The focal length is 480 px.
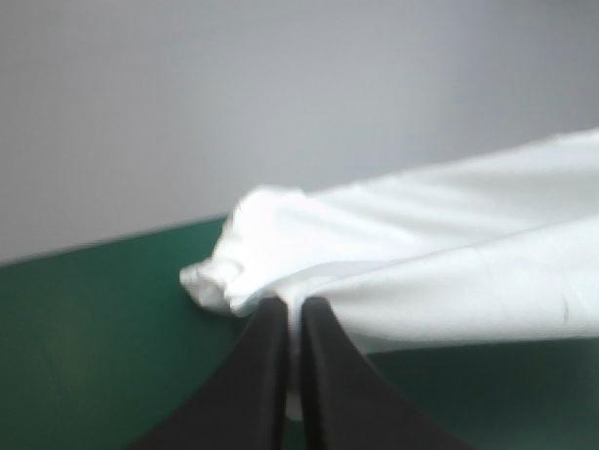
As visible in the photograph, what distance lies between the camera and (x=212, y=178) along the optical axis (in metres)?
0.631

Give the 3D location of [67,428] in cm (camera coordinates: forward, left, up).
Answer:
(46.2, 21.7, -19.0)

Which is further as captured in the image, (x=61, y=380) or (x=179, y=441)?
(x=61, y=380)

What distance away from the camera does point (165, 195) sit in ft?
2.017

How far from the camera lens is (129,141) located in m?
0.669

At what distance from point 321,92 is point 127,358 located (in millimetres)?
451

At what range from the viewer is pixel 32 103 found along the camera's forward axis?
27.19 inches

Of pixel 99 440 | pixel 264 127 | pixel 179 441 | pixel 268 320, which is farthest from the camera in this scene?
pixel 264 127

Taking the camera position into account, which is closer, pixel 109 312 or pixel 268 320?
pixel 268 320

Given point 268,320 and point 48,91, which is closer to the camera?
point 268,320

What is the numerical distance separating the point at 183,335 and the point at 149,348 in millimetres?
36

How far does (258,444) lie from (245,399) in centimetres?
1.3

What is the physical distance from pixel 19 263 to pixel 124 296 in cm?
14.3

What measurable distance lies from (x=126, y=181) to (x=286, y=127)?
22.9 cm

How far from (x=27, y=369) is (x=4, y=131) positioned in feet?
1.191

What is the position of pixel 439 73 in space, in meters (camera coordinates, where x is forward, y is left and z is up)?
(0.736, -0.214, 0.232)

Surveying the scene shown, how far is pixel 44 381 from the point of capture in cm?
48.8

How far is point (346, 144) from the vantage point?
0.660 meters

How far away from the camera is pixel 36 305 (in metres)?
0.540

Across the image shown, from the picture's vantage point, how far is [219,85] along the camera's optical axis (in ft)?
2.384

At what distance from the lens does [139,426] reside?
0.460 metres

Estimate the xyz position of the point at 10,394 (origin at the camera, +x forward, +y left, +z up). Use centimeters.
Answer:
(48.2, 28.4, -16.7)

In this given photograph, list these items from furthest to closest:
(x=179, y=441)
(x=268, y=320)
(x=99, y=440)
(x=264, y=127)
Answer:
(x=264, y=127), (x=99, y=440), (x=268, y=320), (x=179, y=441)
